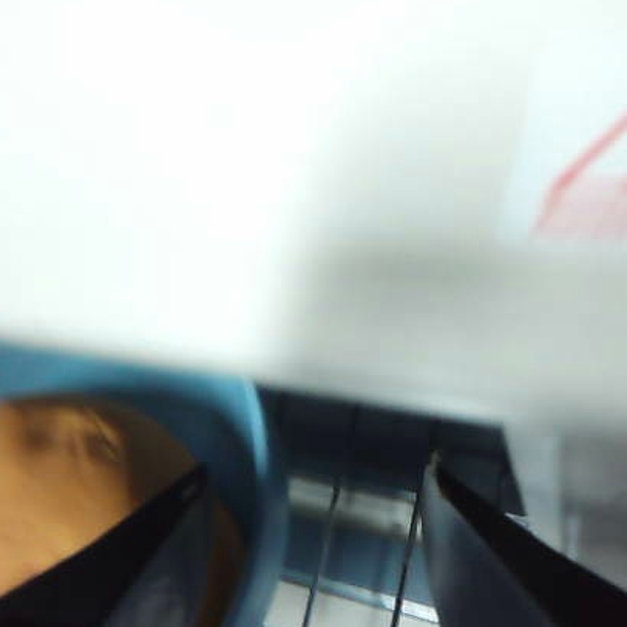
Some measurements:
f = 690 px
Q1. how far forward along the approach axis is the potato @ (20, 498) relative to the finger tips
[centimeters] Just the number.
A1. 1

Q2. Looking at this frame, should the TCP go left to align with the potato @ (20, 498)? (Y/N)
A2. Y

